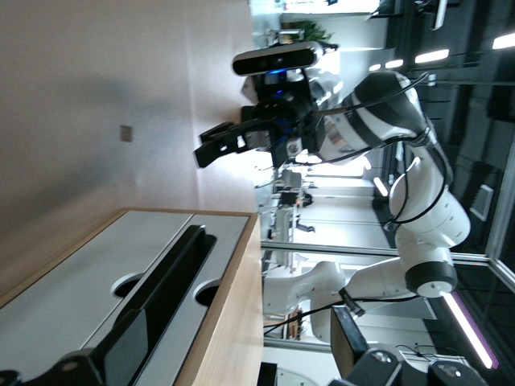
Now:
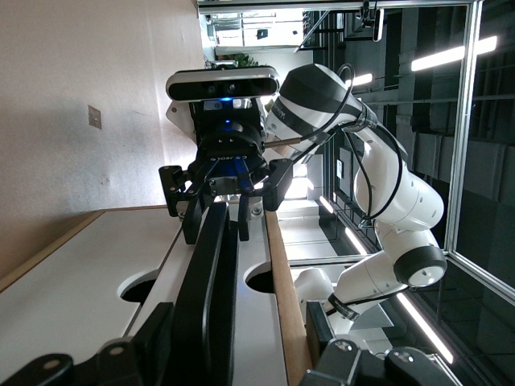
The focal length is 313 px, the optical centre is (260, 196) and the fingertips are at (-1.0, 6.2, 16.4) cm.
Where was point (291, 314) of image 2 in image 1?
[206, 331]
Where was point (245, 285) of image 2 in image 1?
[193, 297]
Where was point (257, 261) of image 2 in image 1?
[213, 276]
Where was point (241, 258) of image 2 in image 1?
[202, 271]
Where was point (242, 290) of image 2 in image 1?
[186, 303]
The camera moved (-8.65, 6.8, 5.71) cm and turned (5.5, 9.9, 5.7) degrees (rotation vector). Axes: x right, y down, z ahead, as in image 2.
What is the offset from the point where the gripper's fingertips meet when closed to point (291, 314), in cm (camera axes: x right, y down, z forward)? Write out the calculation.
Match in image 1: (206, 331)
Lens distortion: small
With the camera's turn undone = (206, 331) rotated by (-5.5, -9.9, -5.7) degrees = (161, 383)
Shift in x = 161 - 291 = -130 px
Pixels from centre = 161 - 260 = -99 px
Depth = (focal length * move right - pixels from centre * move ahead) / shift = (313 * (-8.65) - (-99) * 5.71) / (-130) = (-2707.45 - (-565.29)) / (-130) = -2142.16 / (-130) = 16.5 cm
Right of the camera = (x - centre x) * depth / focal length = (291 - 260) * 16.5 / 313 = 1.6 cm
Down from the camera = (y - centre y) * depth / focal length = (314 - 196) * 16.5 / 313 = 6.2 cm
From the fingertips = (right, down, depth) - fingertips = (1.6, 6.2, 16.5) - (-1.0, 6.2, 16.4) = (2.6, 0.0, 0.1) cm
Between the fingers? maybe
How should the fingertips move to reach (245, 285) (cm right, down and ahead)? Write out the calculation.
Match in image 1: (193, 297)
Lens distortion: small
With the camera's turn undone = (193, 297) rotated by (-5.5, -9.9, -5.7) degrees = (143, 347)
Shift in x = 143 - 245 = -102 px
Pixels from centre = 143 - 260 = -117 px
Depth = (focal length * move right - pixels from centre * move ahead) / shift = (313 * (-8.65) - (-117) * 5.71) / (-102) = (-2707.45 - (-668.07)) / (-102) = -2039.38 / (-102) = 20.0 cm
Right of the camera = (x - centre x) * depth / focal length = (245 - 260) * 20.0 / 313 = -1.0 cm
Down from the camera = (y - centre y) * depth / focal length = (285 - 196) * 20.0 / 313 = 5.7 cm
From the fingertips = (right, down, depth) - fingertips = (-1.0, 5.7, 20.0) - (-1.0, 6.2, 16.4) = (0.0, -0.5, 3.6) cm
Between the fingers? no
